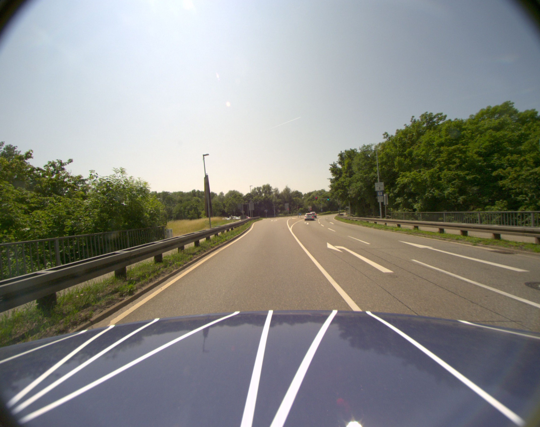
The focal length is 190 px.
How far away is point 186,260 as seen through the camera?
6235mm

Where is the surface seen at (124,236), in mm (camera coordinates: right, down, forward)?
(-6407, 922, 8280)

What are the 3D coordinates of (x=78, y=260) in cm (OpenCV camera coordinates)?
(-706, 165, 695)

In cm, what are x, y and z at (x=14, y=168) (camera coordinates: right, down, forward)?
(-1174, -213, 869)

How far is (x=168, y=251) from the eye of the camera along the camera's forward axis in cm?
559

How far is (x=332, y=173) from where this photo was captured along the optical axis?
4028 centimetres

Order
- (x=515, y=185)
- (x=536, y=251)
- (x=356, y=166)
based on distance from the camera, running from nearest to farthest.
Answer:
(x=536, y=251)
(x=515, y=185)
(x=356, y=166)

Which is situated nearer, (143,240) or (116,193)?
(116,193)

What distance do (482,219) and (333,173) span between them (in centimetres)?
2960

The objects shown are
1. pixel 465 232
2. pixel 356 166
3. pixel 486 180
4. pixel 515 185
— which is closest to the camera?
pixel 465 232

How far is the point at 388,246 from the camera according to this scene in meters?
8.78

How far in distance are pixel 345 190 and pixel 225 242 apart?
28.6 metres

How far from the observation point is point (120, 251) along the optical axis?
26.0ft

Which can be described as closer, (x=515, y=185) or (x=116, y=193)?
(x=116, y=193)

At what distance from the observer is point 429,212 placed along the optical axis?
16.1 metres

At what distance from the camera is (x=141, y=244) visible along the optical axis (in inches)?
343

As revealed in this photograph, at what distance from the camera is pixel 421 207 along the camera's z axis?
1661 cm

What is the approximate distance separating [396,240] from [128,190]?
1351cm

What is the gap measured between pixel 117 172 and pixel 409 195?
25361 mm

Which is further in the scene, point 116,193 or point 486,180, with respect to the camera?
point 486,180

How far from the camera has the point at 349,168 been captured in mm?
32619

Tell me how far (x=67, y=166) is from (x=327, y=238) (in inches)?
614

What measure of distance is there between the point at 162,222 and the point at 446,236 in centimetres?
1551
